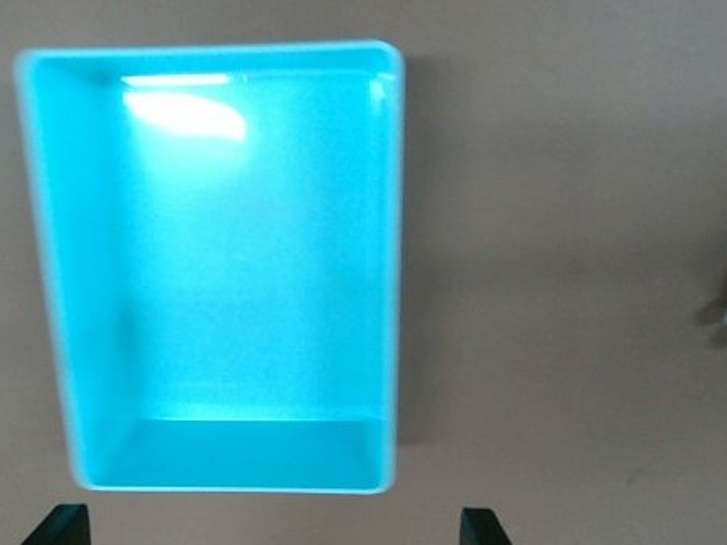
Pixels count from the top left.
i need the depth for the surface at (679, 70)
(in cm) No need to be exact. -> I'd estimate 51 cm.
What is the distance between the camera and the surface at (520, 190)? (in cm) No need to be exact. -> 52 cm or so.
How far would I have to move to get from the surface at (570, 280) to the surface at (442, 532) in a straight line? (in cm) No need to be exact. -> About 27 cm.
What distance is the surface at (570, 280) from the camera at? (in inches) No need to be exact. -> Its depth is about 21 in.
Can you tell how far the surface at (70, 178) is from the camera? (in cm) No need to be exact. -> Approximately 44 cm.
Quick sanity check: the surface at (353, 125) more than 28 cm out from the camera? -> Yes
